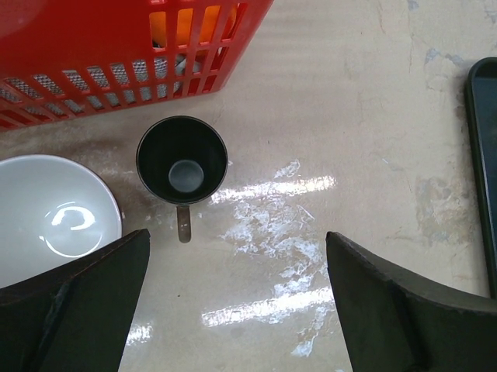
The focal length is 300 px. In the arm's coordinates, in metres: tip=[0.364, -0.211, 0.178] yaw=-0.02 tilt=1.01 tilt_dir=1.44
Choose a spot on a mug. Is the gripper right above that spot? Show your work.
Mug: pixel (182, 154)
Where the gripper would land: (216, 238)
Gap right in the image ≈ -0.037 m
Gap up in the image ≈ 0.079 m
Image right, in the arm's axes = (cos(yaw), sin(yaw)) = (cos(-0.02), sin(-0.02)) = (1.000, -0.020)
Image up, in the arm's axes = (-sin(yaw), cos(yaw)) = (0.020, 1.000)
Move = gap right * image right + gap up * image up = -0.037 * (1.000, -0.020) + 0.079 * (0.020, 1.000) = (-0.035, 0.080) m
Goal = tip + move = (0.364, -0.211) + (-0.035, 0.080) = (0.329, -0.131) m
Length of the move = sqrt((-0.035)^2 + 0.080^2) = 0.087 m
Lined up (within 0.02 m)? 0.087 >= 0.02, so no
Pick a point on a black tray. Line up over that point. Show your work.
Black tray: pixel (480, 92)
Where the gripper would land: (216, 238)
Gap right in the image ≈ 0.334 m
Gap up in the image ≈ 0.185 m
Image right, in the arm's axes = (cos(yaw), sin(yaw)) = (cos(-0.02), sin(-0.02)) = (1.000, -0.020)
Image up, in the arm's axes = (-sin(yaw), cos(yaw)) = (0.020, 1.000)
Move = gap right * image right + gap up * image up = 0.334 * (1.000, -0.020) + 0.185 * (0.020, 1.000) = (0.338, 0.178) m
Goal = tip + move = (0.364, -0.211) + (0.338, 0.178) = (0.702, -0.033) m
Length of the move = sqrt(0.338^2 + 0.178^2) = 0.382 m
Lined up before moving (within 0.02 m)? 0.382 >= 0.02, so no
